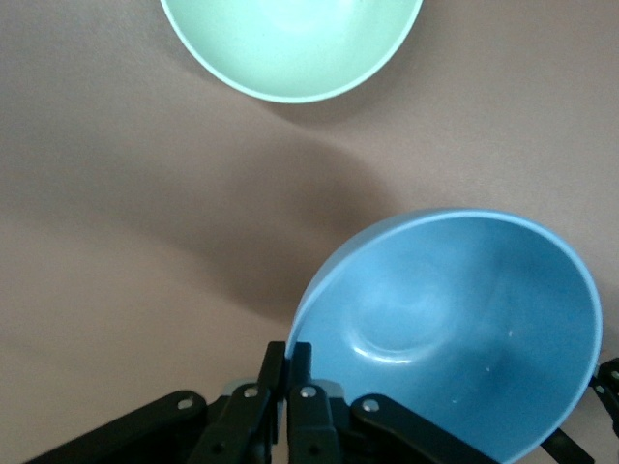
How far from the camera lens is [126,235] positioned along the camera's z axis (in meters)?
0.268

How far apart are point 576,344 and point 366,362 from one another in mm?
97

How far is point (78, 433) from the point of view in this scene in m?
0.313

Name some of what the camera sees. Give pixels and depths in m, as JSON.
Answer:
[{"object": "round matte medium-blue bowl", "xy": [455, 328], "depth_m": 0.198}, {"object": "paler mint-green bowl", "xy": [290, 47], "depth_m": 0.231}]

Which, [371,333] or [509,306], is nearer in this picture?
[509,306]

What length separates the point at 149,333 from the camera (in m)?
0.289

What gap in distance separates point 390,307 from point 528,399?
7.4 centimetres

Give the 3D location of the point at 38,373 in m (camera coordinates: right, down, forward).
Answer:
(-0.220, 0.110, 0.297)

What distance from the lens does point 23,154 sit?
0.825 ft

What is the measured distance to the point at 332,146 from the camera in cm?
25.4

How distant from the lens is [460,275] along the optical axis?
18.6cm

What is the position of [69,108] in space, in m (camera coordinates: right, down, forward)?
(-0.160, -0.084, 0.244)

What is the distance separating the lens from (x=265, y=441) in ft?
0.374

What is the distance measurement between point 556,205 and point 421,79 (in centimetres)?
13.5

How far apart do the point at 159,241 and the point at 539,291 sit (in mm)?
236

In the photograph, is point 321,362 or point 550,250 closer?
point 550,250

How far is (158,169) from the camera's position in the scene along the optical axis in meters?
0.256

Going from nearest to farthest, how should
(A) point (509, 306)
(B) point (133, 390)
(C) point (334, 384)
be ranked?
(C) point (334, 384) < (A) point (509, 306) < (B) point (133, 390)
